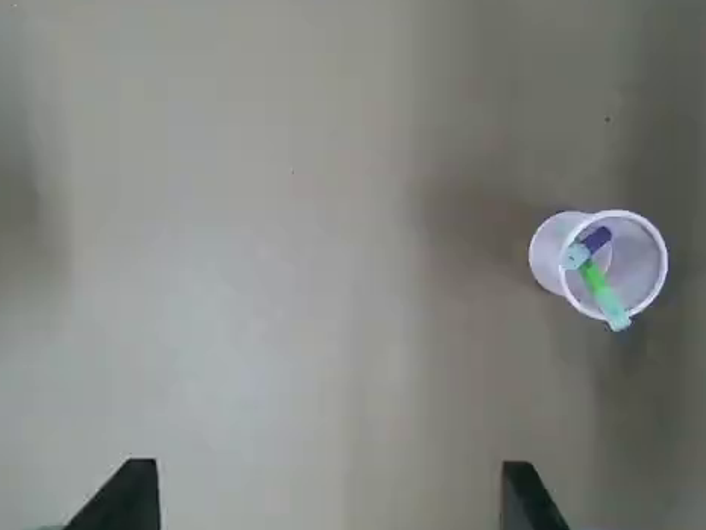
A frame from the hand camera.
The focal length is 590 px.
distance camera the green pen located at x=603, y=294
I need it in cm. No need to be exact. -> From the lens, the green pen located at x=603, y=294 is about 47 centimeters away.
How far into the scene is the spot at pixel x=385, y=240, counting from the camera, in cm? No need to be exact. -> The z-distance from the camera to the spot at pixel x=385, y=240 is 56 centimeters.
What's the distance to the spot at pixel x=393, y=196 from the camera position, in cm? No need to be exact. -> The distance between the lens and the spot at pixel x=393, y=196 is 56 centimeters.
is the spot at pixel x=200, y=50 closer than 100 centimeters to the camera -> yes
